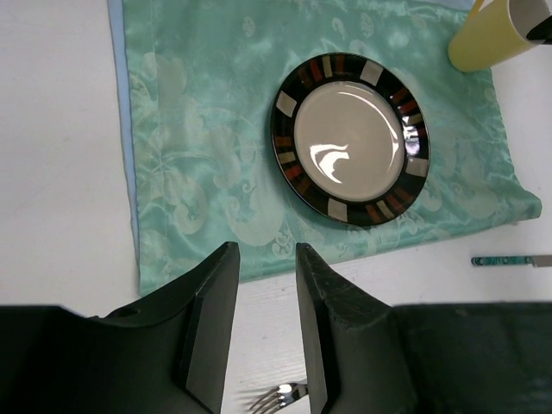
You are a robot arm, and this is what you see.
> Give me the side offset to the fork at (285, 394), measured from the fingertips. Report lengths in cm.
1.3 cm to the right
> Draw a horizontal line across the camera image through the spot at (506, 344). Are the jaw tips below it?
no
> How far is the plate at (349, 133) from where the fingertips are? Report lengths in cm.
roughly 32.3 cm
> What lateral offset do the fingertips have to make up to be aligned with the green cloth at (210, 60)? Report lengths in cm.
7.3 cm to the left
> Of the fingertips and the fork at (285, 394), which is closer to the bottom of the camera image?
the fork at (285, 394)
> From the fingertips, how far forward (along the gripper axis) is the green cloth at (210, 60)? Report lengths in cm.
roughly 30.3 cm
